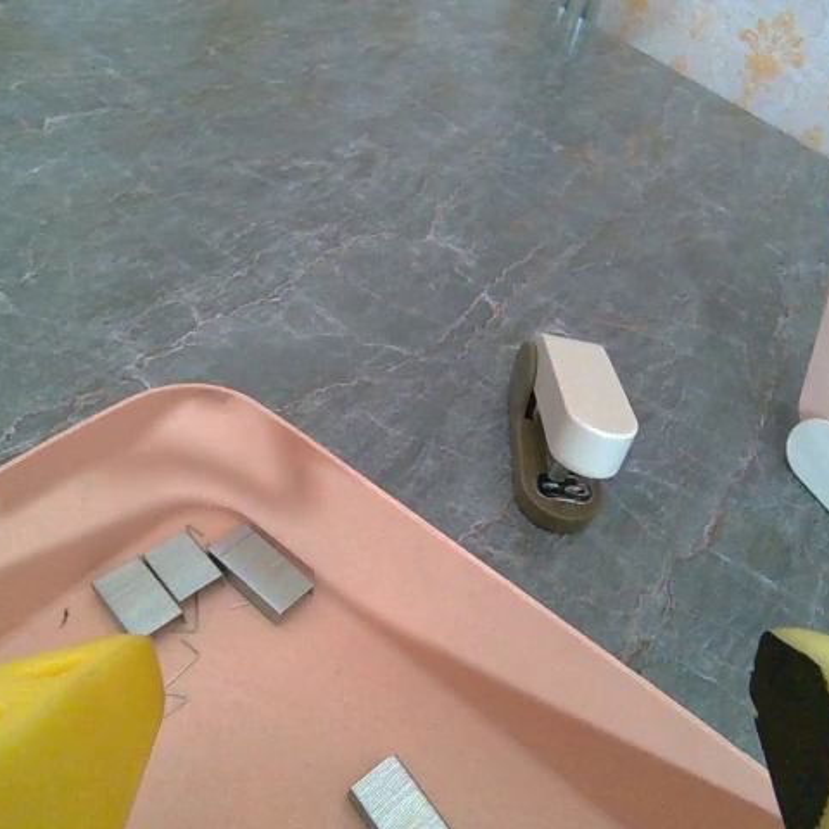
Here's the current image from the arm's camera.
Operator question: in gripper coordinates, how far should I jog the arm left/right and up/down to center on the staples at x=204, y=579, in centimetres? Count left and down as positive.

[+6.2, +3.7]

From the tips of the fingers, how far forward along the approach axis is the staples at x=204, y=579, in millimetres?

63

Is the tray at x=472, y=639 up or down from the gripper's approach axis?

down

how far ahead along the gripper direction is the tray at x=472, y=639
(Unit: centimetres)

4.8

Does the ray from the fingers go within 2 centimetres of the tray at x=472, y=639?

No.

